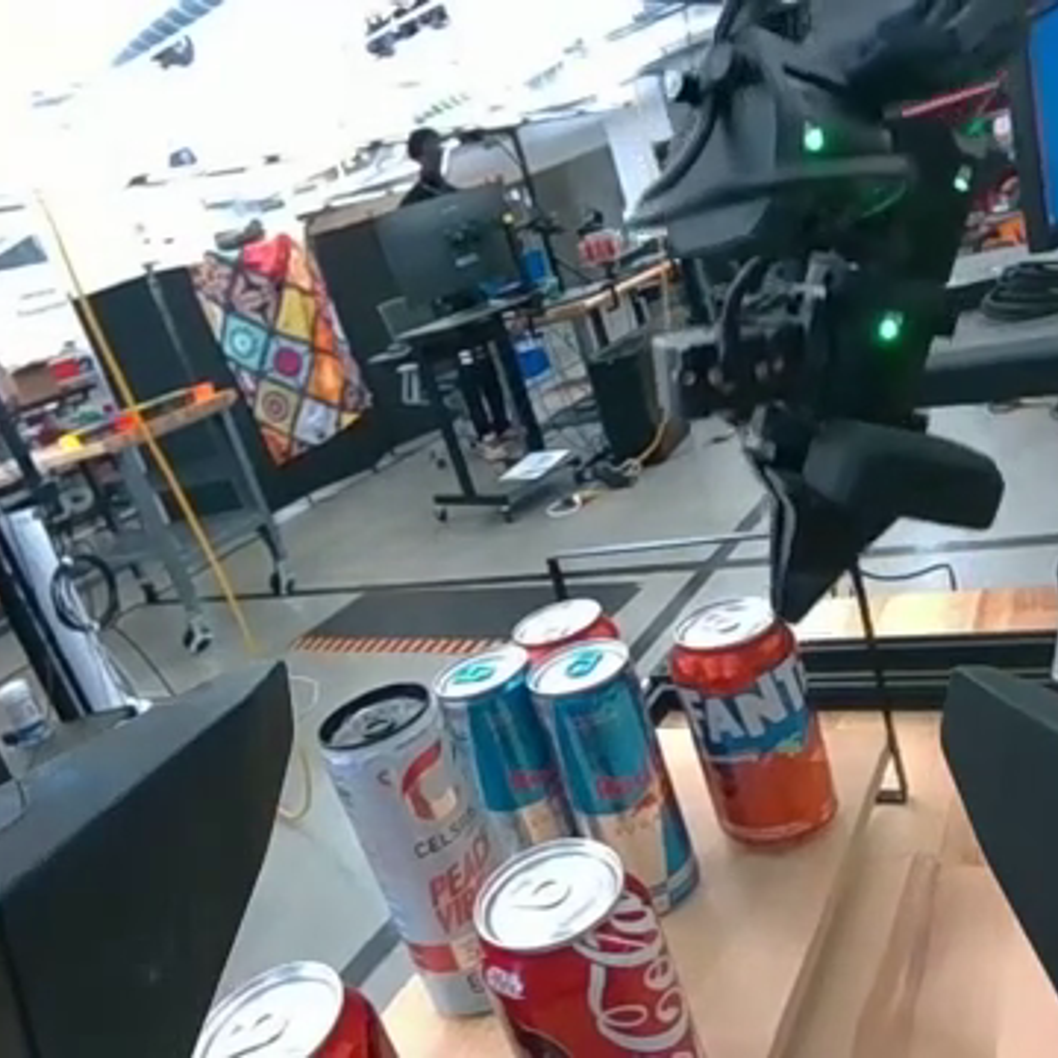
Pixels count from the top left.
Seen from the wrist camera, is moving the blue-and-silver can at pixel (x=589, y=695) toward the silver-topped can at pixel (x=398, y=774) a move to the right or to the left? Return JSON.
Answer:
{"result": "left"}
Given that the red cola can at pixel (x=574, y=956) won't move, must the silver-topped can at pixel (x=398, y=774) go left or right to reach it? Return JSON.
Answer:
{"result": "right"}
If someone dragged the blue-and-silver can at pixel (x=589, y=695) to the red cola can at pixel (x=574, y=956), would that drag bring the object closer to the camera or farther from it? Return JSON.
Answer:
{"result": "closer"}
Measured from the camera's view, what's the offset of the orange can at pixel (x=739, y=674) from the silver-topped can at pixel (x=398, y=774) in left/right, up/down and forward/back? Measure in centimeters. Use signs: + is right and down and forward. Return JSON.
Answer:
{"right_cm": 15.8, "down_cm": -3.7, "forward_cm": 4.5}
Considering only width, is the orange can at pixel (x=739, y=674) narrow enough to pass between fingers opened to 10 centimeters? Return JSON.
Answer:
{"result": true}
Would the blue-and-silver can at pixel (x=589, y=695) be too wide to fit between fingers spread 2.2 centimeters apart? Return JSON.
Answer:
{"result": true}
